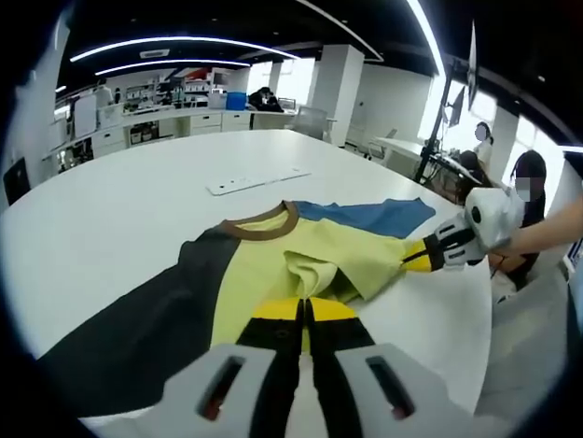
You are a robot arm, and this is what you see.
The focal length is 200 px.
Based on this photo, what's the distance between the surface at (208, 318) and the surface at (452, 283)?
382 mm.
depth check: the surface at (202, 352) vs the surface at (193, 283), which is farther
The surface at (193, 283).
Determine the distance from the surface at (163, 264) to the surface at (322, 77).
4834 mm.
